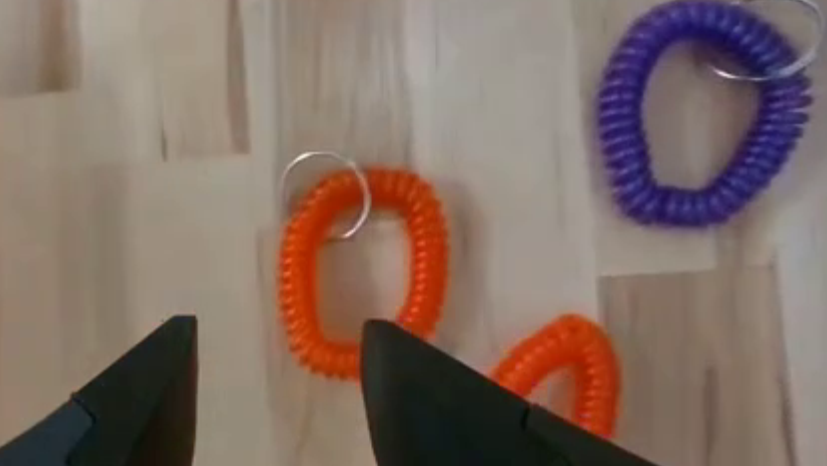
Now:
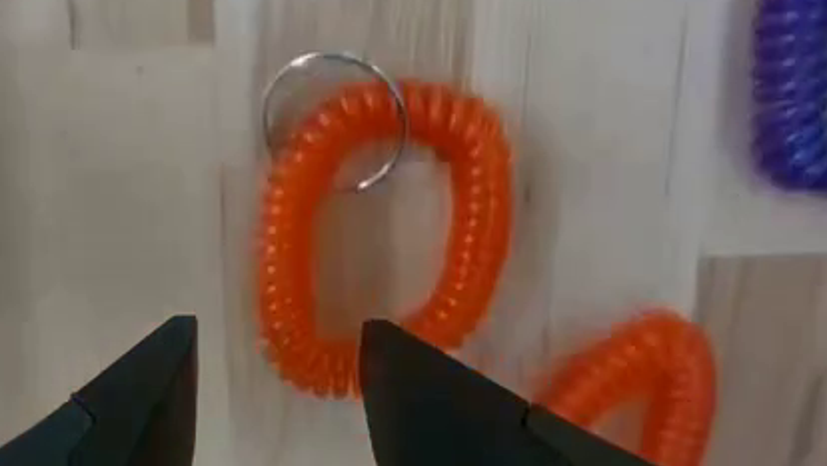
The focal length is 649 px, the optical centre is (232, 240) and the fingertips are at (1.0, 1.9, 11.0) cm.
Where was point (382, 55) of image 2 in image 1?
[355, 152]
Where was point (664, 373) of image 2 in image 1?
[578, 356]
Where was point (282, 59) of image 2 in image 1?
[291, 158]
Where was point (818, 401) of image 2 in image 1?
[714, 387]
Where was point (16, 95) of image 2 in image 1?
[129, 194]
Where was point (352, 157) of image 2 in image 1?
[338, 216]
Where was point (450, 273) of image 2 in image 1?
[412, 290]
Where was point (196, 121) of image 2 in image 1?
[239, 202]
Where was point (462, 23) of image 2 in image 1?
[406, 129]
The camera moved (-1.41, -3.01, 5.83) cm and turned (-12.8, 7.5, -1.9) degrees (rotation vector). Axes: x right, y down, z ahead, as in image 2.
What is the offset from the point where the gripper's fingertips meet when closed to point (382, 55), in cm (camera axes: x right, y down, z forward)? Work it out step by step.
Match in image 1: (355, 152)
Lens distortion: small
Without the rotation = (355, 152) rotated by (12.8, -7.5, 1.9) degrees = (278, 3)
Shift in x = 278 - 382 = -104 px
Pixels from centre = 278 - 232 = 46 px
Depth = (focal length × move right - pixels from centre × move ahead) / shift = (649 × (-1.41) - 46 × 5.83) / (-104) = (-915.09 - 268.18) / (-104) = -1183.27 / (-104) = 11.4 cm
Right of the camera = (x - centre x) × depth / focal length = (382 - 232) × 11.4 / 649 = 2.6 cm
Down from the camera = (y - centre y) × depth / focal length = (55 - 240) × 11.4 / 649 = -3.2 cm
Offset = (right, down, depth) - fingertips = (2.6, -3.2, 11.4) - (1.0, 1.9, 11.0) = (1.6, -5.1, 0.4) cm
Between the fingers? no
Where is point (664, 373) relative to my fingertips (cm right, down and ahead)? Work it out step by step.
Match in image 1: (578, 356)
Lens distortion: small
Without the rotation = (578, 356) rotated by (12.8, -7.5, 1.9) degrees = (470, 216)
Shift in x = 470 - 664 = -194 px
Pixels from centre = 470 - 232 = 238 px
Depth = (focal length × move right - pixels from centre × move ahead) / shift = (649 × (-1.41) - 238 × 5.83) / (-194) = (-915.09 - 1387.54) / (-194) = -2302.63 / (-194) = 11.9 cm
Right of the camera = (x - centre x) × depth / focal length = (664 - 232) × 11.9 / 649 = 7.9 cm
Down from the camera = (y - centre y) × depth / focal length = (373 - 240) × 11.9 / 649 = 2.4 cm
Offset = (right, down, depth) - fingertips = (7.9, 2.4, 11.9) - (1.0, 1.9, 11.0) = (6.9, 0.5, 0.9) cm
Between the fingers? no
